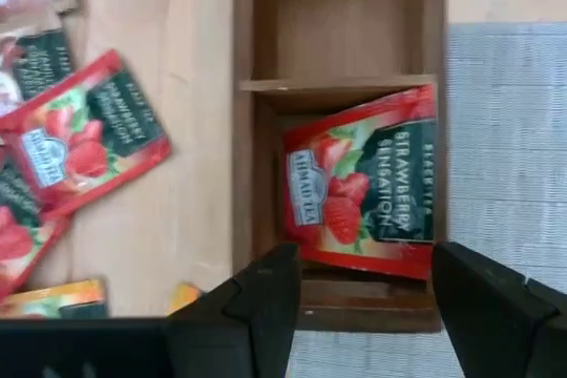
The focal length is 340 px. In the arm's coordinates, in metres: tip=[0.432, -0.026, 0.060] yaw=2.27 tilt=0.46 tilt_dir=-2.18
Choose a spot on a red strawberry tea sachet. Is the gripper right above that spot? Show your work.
Red strawberry tea sachet: pixel (27, 234)
Where the gripper would land: (367, 245)
Offset right in the picture ≈ -0.182 m
Offset up in the picture ≈ 0.001 m
Picture right, in the arm's axes = (cos(yaw), sin(yaw)) = (cos(2.27), sin(2.27)) = (-0.644, 0.765)
Picture up, in the arm's axes = (-sin(yaw), cos(yaw)) = (-0.765, -0.644)
Move = offset right · picture right + offset up · picture up = -0.182 · (-0.644, 0.765) + 0.001 · (-0.765, -0.644) = (0.116, -0.140) m
Goal = tip + move = (0.432, -0.026) + (0.116, -0.140) = (0.548, -0.166) m
Length of the move = √(0.116² + (-0.140)²) = 0.182 m
Lined up (within 0.02 m)? 0.182 ≥ 0.02, so no
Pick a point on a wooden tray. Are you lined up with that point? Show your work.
Wooden tray: pixel (330, 54)
Where the gripper would land: (367, 245)
Offset right in the picture ≈ -0.020 m
Offset up in the picture ≈ 0.093 m
Picture right, in the arm's axes = (cos(yaw), sin(yaw)) = (cos(2.27), sin(2.27)) = (-0.644, 0.765)
Picture up, in the arm's axes = (-sin(yaw), cos(yaw)) = (-0.765, -0.644)
Move = offset right · picture right + offset up · picture up = -0.020 · (-0.644, 0.765) + 0.093 · (-0.765, -0.644) = (-0.058, -0.075) m
Goal = tip + move = (0.432, -0.026) + (-0.058, -0.075) = (0.374, -0.101) m
Length of the move = √((-0.058)² + (-0.075)²) = 0.095 m
Lined up (within 0.02 m)? 0.095 ≥ 0.02, so no
